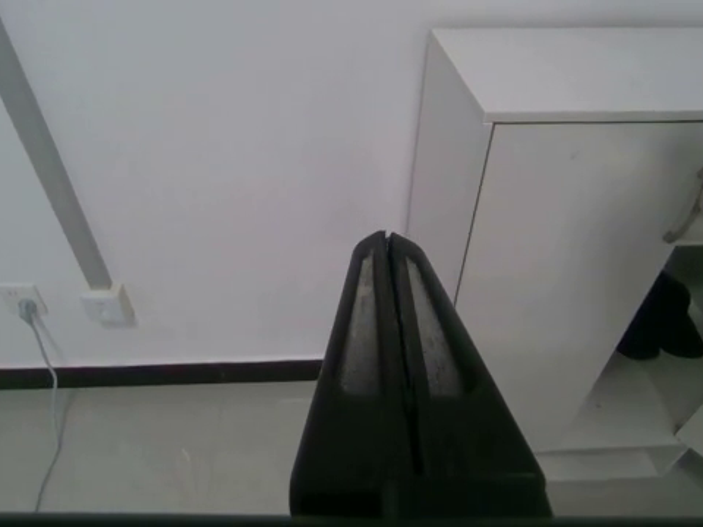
estimated depth of point (649,82) (inches): 18
sensor-to-point (470,160) distance (inches): 18
point (605,432)–point (470,160) distance (inches): 26
point (494,331) depth value (inches): 23
point (607,445) range from camera (inches): 33
point (589,141) z distance from camera (inches): 16
measured depth of point (65,356) (inches): 38
Distance (point (589,141), point (494,331)) (inches): 10
